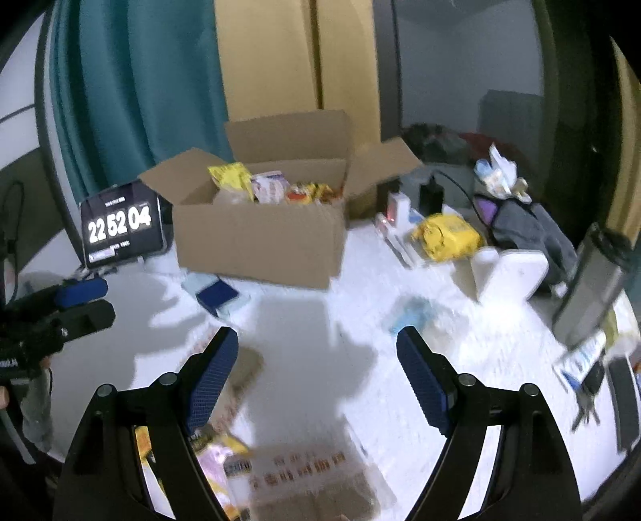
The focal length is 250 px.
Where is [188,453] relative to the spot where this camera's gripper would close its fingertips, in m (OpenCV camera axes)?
(-0.034, 0.012, -0.088)

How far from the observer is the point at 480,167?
1.253 feet

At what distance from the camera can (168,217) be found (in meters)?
0.528

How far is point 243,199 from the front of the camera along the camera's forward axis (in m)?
0.385

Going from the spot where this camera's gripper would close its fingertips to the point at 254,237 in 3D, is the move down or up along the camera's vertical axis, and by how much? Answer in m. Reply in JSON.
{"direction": "up", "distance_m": 0.069}

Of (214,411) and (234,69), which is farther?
(234,69)

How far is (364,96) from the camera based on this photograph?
374 millimetres

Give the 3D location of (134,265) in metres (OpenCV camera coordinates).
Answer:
(-0.404, 0.011, 0.429)

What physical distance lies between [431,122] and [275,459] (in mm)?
774

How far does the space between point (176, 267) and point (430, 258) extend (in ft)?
1.503

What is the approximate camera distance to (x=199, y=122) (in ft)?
1.495

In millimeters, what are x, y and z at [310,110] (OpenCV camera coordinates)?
(-17, -292, 414)

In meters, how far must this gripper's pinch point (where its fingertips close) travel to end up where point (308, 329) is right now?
0.178

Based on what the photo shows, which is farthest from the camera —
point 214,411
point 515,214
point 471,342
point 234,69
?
point 234,69

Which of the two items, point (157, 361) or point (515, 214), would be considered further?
point (515, 214)

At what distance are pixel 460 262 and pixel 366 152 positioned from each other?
268mm

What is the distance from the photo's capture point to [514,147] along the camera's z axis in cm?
63.4

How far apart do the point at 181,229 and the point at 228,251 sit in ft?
0.302

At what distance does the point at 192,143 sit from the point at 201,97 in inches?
4.49

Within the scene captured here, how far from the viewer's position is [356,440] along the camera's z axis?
0.182 meters

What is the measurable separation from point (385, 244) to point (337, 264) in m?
0.134

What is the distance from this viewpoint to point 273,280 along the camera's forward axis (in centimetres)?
34.6

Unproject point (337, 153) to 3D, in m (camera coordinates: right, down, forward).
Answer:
(0.039, -0.221, 0.476)

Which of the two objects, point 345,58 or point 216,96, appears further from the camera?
point 216,96

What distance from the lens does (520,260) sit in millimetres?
225

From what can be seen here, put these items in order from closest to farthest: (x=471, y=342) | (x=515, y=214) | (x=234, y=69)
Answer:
1. (x=471, y=342)
2. (x=515, y=214)
3. (x=234, y=69)

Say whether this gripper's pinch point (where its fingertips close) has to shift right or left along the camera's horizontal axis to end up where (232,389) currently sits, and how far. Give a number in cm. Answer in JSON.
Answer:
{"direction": "left", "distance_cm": 9.4}
